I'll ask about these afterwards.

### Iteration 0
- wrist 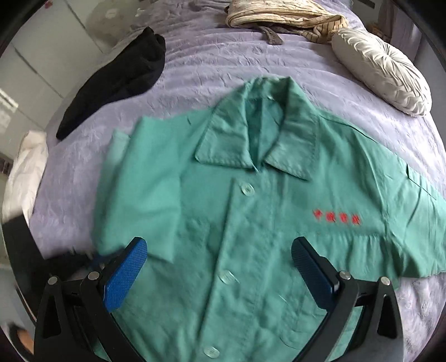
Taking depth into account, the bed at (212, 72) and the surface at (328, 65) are 12.1 inches apart.

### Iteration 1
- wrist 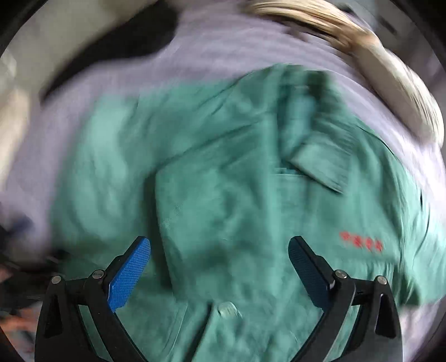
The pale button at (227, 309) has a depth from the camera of 4.9 inches.
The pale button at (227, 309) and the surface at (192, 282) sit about 1.6 inches from each other.
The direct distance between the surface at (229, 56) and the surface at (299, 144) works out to 7.8 inches.

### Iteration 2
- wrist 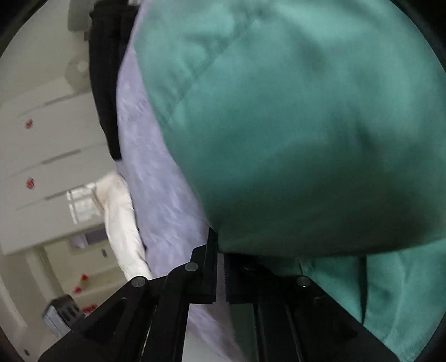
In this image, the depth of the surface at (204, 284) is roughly 2.6 inches.
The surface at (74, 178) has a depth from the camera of 49.1 inches.
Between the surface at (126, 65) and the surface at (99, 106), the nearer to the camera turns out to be the surface at (126, 65).
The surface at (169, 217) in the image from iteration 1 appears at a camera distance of 5.8 inches.
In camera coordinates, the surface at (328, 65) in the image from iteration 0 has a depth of 11.6 inches.
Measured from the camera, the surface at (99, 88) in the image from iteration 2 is 9.1 inches away.
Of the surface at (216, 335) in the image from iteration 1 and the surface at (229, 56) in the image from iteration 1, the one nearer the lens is the surface at (216, 335) in the image from iteration 1.
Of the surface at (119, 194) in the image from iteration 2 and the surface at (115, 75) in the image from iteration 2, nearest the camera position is the surface at (115, 75) in the image from iteration 2.
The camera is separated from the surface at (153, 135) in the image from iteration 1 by 6.9 inches.
